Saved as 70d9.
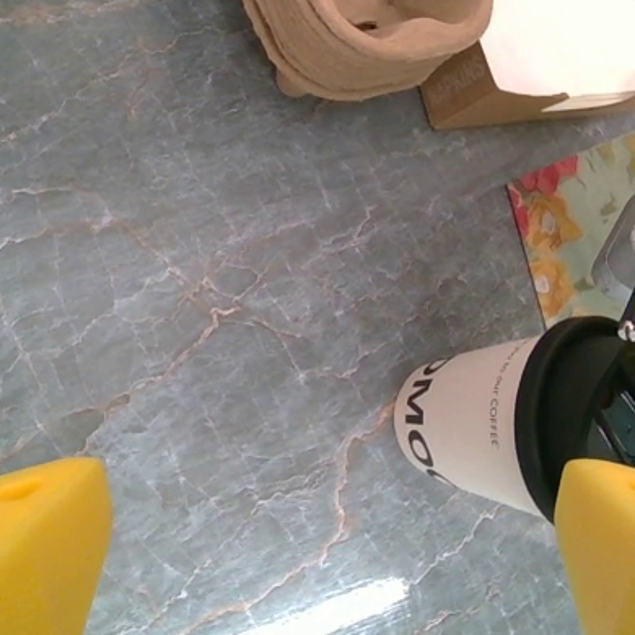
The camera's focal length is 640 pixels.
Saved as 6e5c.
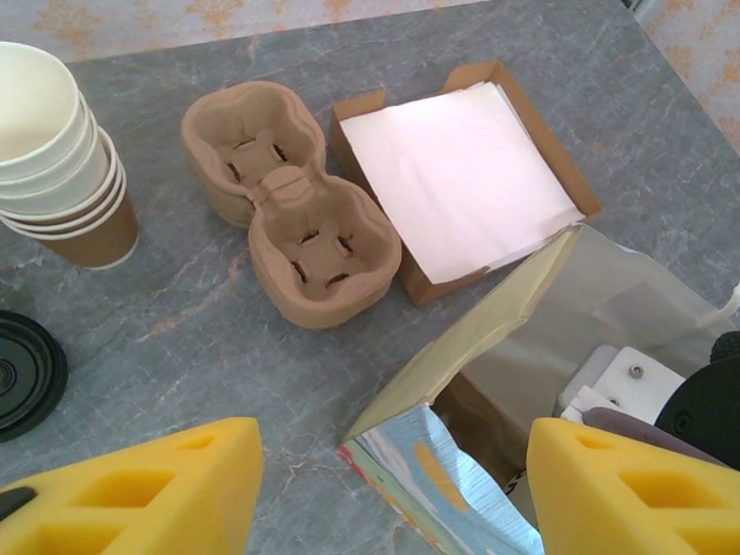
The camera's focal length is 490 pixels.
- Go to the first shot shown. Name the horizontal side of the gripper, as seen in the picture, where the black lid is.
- Right
